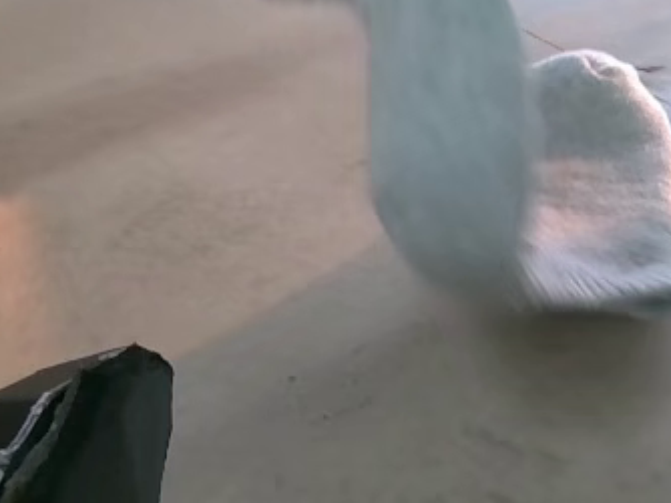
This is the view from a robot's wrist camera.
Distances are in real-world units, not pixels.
measured distance the spot at pixel (404, 349) to the spot at pixel (306, 377) ... 29 millimetres
the spot at pixel (264, 186) minus the spot at pixel (579, 264) depth ... 77 millimetres
range to the spot at pixel (344, 290) ... 251 millimetres
the spot at pixel (306, 377)/the spot at pixel (131, 220) farther from lens ... The spot at pixel (131, 220)
the spot at pixel (404, 349) distance from viewpoint ... 226 millimetres
estimated depth of the spot at pixel (71, 401) ... 77 millimetres
the spot at pixel (71, 401) to the spot at pixel (131, 220) straight line ... 238 millimetres
